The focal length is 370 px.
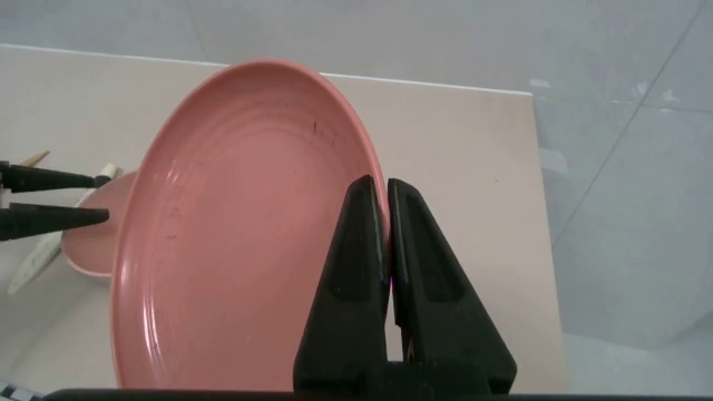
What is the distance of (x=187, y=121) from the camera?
0.649 feet

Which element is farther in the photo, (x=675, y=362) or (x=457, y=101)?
(x=675, y=362)

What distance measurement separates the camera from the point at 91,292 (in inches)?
15.78

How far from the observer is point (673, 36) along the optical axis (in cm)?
48.8

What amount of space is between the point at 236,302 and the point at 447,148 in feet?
1.404

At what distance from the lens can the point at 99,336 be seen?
0.364 meters

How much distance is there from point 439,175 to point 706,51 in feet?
1.307

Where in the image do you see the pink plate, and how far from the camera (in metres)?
[235, 246], 0.182 metres

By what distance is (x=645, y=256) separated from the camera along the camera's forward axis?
2.548 ft

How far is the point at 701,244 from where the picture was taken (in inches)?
28.23

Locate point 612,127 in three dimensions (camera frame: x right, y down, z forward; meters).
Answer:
(0.426, -0.117, 0.597)

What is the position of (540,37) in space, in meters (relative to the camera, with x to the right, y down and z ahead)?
(0.273, -0.236, 0.530)

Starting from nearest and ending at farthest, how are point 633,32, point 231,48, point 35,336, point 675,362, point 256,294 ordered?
point 256,294 < point 35,336 < point 633,32 < point 231,48 < point 675,362

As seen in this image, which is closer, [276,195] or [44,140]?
[276,195]

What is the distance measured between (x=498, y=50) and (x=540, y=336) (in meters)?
0.417

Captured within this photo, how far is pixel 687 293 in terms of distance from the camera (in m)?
0.823

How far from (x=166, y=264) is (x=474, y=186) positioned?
0.397 meters

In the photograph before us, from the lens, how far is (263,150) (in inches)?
7.10
